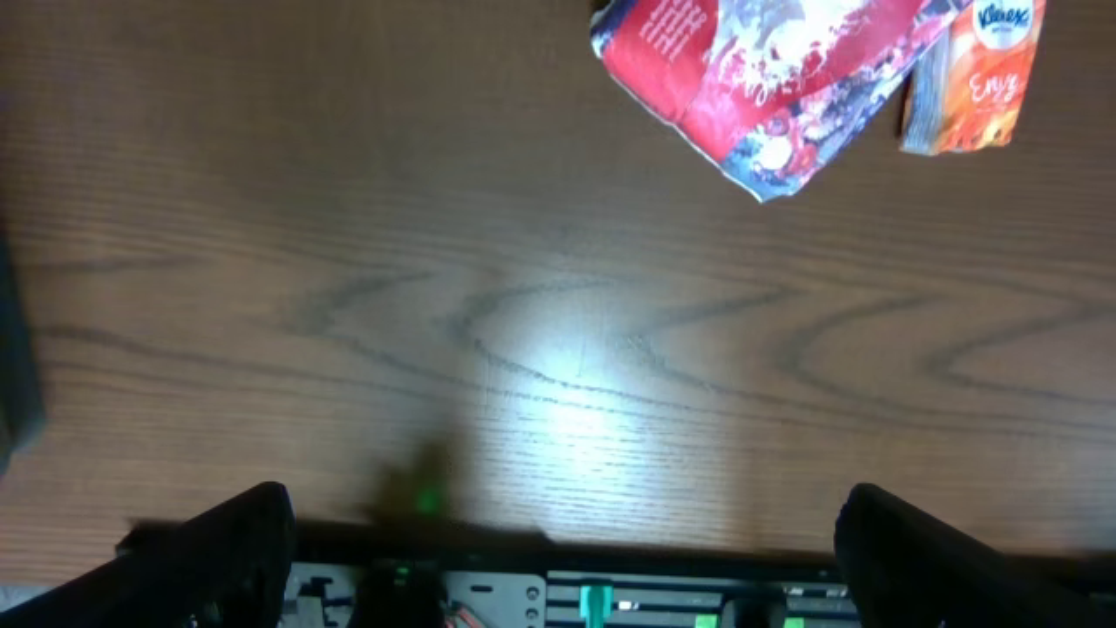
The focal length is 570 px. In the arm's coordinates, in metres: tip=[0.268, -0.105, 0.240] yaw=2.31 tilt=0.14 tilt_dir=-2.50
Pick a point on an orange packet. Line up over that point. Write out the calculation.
Orange packet: at (966, 93)
Where the gripper would land: (555, 237)
Offset right in the picture ≈ 0.198 m
Offset up in the picture ≈ 0.081 m
Picture right, in the arm's axes = (cos(yaw), sin(yaw)) = (cos(2.31), sin(2.31)) = (-0.674, 0.739)
Picture up, in the arm's axes = (-sin(yaw), cos(yaw)) = (-0.739, -0.674)
Move = offset right · picture right + offset up · picture up = 0.198 · (-0.674, 0.739) + 0.081 · (-0.739, -0.674) = (-0.193, 0.092) m
New position = tip + move = (0.268, -0.105) + (-0.193, 0.092) = (0.075, -0.013) m
Distance to move = √((-0.193)² + 0.092²) = 0.214 m
Lined up to begin with (within 0.02 m)? 0.214 ≥ 0.02, so no
